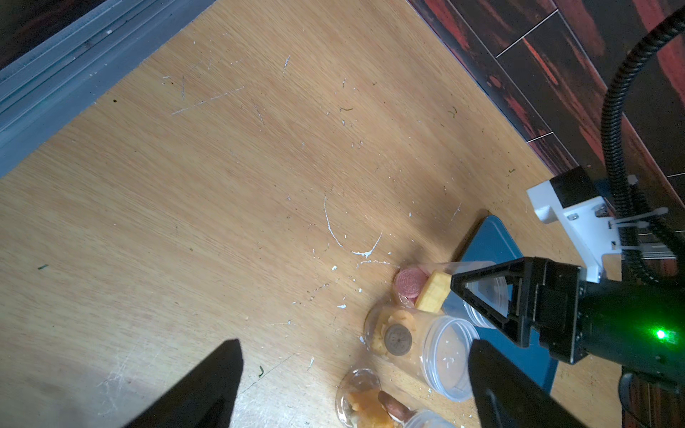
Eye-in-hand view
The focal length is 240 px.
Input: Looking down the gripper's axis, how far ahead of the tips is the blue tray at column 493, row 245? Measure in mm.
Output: 319 millimetres
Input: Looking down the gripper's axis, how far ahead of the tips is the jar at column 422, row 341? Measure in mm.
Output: 94 millimetres
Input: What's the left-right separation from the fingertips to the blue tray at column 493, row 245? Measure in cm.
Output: 27.0 centimetres right
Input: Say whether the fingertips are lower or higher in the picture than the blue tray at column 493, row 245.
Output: lower
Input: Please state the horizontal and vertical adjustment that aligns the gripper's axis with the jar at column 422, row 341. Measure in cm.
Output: 6.9 centimetres right, 11.8 centimetres down
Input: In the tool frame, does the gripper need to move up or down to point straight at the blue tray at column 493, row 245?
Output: down
